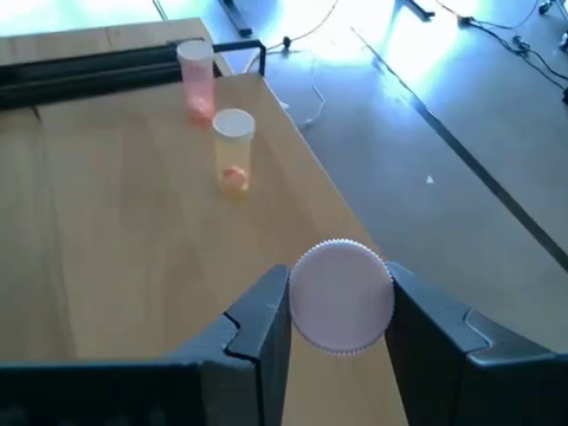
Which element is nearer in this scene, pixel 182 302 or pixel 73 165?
pixel 182 302

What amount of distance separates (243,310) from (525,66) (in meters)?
2.93

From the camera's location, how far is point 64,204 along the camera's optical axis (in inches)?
10.67

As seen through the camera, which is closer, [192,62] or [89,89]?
[192,62]

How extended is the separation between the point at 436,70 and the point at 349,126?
0.82m

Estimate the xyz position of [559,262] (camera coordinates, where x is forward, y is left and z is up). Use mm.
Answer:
(1477, -1104, -197)

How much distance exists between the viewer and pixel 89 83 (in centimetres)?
56.2

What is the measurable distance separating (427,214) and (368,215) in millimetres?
255

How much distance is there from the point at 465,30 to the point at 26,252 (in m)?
2.95

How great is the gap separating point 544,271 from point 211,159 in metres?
1.58

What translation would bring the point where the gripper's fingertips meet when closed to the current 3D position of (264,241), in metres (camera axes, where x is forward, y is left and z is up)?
(0.159, 0.029, -0.001)

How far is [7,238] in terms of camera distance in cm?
41.6

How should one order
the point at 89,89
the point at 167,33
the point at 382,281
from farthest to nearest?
1. the point at 167,33
2. the point at 89,89
3. the point at 382,281

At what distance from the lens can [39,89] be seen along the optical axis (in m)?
0.54

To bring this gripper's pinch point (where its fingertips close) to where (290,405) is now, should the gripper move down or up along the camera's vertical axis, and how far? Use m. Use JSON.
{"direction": "down", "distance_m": 0.085}

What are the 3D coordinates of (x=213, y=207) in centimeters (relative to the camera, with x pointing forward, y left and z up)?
(28.1, 5.0, 0.4)

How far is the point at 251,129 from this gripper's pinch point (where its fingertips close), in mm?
158

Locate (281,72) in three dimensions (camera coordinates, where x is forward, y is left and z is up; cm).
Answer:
(202.6, 1.2, 73.6)

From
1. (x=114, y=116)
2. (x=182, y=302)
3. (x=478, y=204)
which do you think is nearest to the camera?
(x=182, y=302)

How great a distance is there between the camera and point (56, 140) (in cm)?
30.6

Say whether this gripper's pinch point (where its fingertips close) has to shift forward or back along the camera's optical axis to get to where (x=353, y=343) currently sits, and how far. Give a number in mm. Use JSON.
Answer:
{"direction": "back", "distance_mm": 17}

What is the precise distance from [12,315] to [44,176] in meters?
0.17

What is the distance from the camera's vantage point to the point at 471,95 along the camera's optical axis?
2.11 metres

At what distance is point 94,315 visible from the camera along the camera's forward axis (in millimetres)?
227

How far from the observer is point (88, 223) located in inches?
10.37

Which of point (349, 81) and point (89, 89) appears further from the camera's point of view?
point (349, 81)

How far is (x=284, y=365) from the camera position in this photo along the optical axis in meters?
0.09
